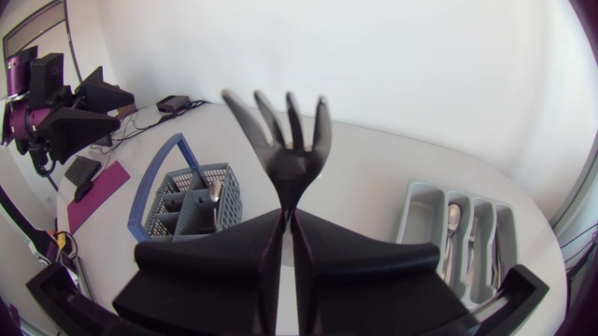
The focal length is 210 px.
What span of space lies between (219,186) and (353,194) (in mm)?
285

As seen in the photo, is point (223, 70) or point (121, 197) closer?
point (121, 197)

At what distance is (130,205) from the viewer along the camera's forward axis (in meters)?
0.496

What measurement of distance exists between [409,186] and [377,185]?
99 millimetres

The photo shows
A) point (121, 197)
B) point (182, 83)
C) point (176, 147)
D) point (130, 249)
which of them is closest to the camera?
point (130, 249)

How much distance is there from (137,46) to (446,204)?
1949 mm

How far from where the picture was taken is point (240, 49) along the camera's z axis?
2.474 ft

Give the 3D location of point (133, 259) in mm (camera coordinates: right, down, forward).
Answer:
(-368, 240, 351)

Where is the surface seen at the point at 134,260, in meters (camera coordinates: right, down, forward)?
(-0.364, 0.241, 0.350)

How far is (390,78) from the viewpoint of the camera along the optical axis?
54.3cm

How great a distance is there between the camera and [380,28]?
1.533 feet

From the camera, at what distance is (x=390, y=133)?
2.076 ft

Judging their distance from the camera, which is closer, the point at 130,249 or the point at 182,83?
the point at 130,249

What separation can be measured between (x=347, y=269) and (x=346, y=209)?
0.410 meters

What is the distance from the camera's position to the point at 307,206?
1.460 feet

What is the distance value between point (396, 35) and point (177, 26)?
103.1 cm

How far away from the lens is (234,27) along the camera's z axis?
69.9 centimetres

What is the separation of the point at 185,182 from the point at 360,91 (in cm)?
55.4

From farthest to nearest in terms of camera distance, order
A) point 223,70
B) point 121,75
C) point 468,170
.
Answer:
point 121,75 → point 223,70 → point 468,170

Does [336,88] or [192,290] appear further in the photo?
[336,88]

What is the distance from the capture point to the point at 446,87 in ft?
1.490

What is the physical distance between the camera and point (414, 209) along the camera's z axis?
38.8cm

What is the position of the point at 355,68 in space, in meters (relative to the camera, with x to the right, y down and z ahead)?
(0.196, -0.269, 0.582)
